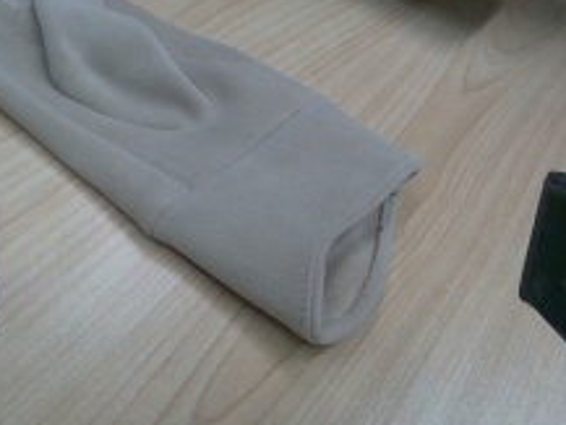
Let me know the depth of the spot at <100, 306>. Give it in meters. 0.15 m
Hey, which is nearer the camera, the spot at <389, 87> or the spot at <136, 45>? The spot at <136, 45>
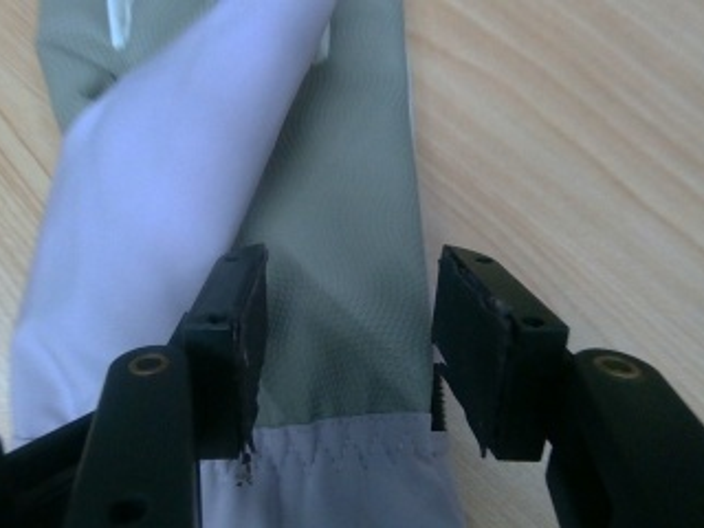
Let me know the depth of the spot at <89, 386>. Give it in meters. 0.08 m
Hey, which is nearer the camera, the spot at <674, 38> or the spot at <597, 390>? The spot at <597, 390>
